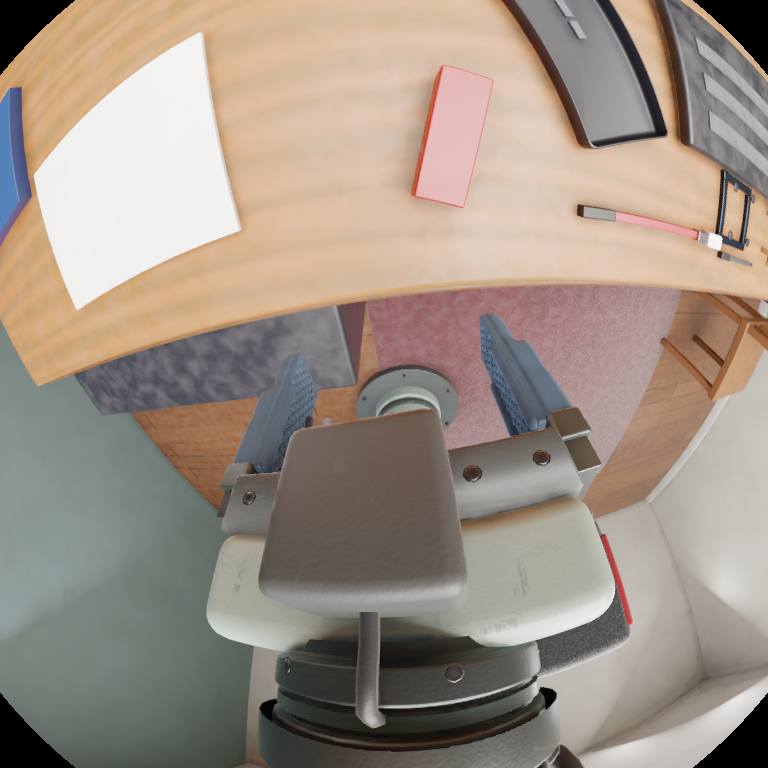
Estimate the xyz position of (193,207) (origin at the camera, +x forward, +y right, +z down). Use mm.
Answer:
(225, -197, -183)

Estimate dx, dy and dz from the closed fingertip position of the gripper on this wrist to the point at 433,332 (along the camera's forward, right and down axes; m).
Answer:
(1.003, 0.193, -0.190)

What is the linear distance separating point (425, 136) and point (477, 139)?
43mm

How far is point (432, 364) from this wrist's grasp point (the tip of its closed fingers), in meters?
1.121

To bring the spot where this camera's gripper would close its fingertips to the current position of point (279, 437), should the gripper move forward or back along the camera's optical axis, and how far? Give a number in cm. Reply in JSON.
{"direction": "back", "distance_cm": 4.7}

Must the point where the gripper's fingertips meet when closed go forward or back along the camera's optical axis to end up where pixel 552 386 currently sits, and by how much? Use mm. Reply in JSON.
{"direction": "back", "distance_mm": 65}

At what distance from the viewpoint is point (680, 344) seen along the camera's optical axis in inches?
45.61

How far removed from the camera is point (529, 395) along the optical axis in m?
0.093

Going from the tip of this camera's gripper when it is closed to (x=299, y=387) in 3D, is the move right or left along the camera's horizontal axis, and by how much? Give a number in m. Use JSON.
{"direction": "left", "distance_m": 0.047}

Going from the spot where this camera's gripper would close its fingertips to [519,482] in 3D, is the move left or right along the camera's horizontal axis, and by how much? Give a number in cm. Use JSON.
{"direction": "right", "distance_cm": 2.6}

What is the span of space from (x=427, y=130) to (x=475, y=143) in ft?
0.134

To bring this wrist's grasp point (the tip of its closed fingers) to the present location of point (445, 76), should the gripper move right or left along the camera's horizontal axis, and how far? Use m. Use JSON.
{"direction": "right", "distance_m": 0.044}

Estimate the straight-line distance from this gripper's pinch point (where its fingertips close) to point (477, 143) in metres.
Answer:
0.198

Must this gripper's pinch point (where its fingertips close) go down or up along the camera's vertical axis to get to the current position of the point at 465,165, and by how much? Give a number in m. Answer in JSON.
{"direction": "up", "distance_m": 0.166}

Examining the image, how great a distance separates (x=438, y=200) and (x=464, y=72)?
0.410 feet

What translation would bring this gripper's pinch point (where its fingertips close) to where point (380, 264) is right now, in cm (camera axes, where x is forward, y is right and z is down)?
(12.9, -0.8, -10.6)

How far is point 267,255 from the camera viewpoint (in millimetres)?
274

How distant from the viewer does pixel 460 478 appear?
66mm

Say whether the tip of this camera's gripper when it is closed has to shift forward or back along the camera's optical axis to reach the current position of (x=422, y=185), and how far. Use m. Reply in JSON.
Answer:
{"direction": "forward", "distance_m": 0.050}

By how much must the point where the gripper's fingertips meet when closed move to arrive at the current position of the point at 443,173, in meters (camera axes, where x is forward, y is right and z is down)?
(0.042, 0.045, -0.159)
